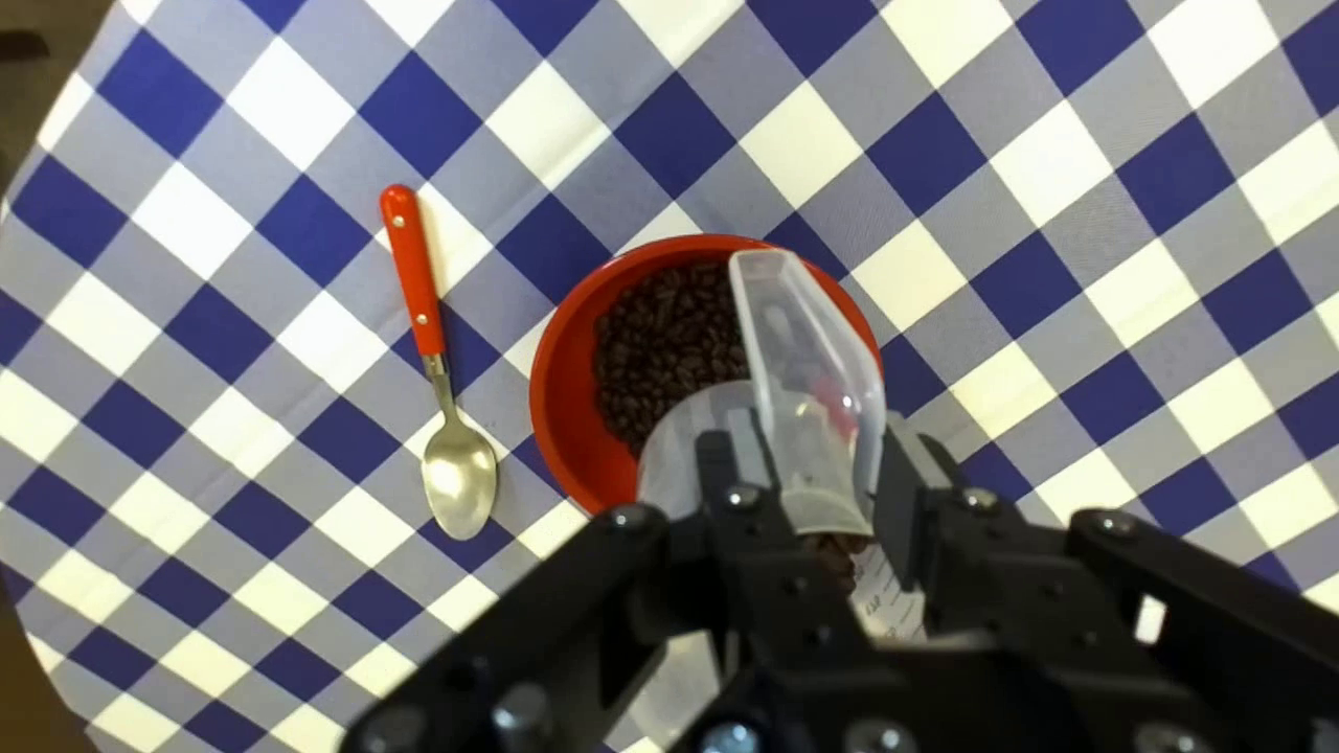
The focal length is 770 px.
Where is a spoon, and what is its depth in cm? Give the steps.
Pixel: (433, 366)
Opposite edges: (417, 194), (470, 537)
Span in pixels = sqrt((470 - 417)**2 + (537 - 194)**2) = 347 px
True span ~ 19.0 cm
Depth = focal length * true span / span in pixels = 770 * 19.0 / 347 = 42.2 cm
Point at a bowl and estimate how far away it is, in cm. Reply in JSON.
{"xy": [573, 418], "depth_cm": 40.0}
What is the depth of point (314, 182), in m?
0.378
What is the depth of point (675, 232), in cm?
38.7
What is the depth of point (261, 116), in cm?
36.5
